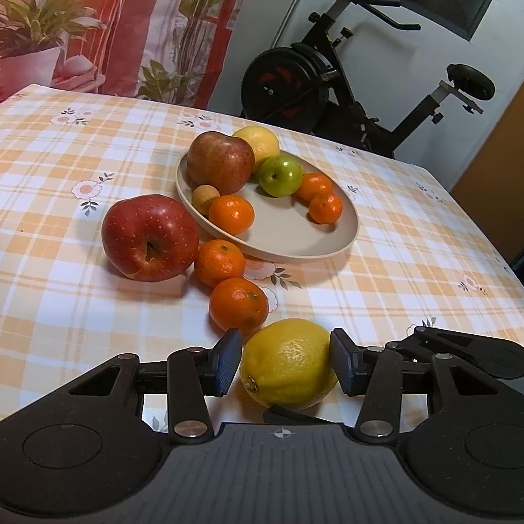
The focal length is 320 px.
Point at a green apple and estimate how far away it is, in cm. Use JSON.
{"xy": [281, 174], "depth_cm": 31.5}
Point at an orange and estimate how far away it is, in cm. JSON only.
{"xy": [220, 260], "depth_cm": 21.9}
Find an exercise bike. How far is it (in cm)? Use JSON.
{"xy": [286, 85], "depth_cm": 128.3}
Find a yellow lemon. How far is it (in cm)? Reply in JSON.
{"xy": [286, 369], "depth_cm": 14.0}
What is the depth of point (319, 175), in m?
0.351
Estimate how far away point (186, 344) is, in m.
0.196
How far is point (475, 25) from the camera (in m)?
0.954
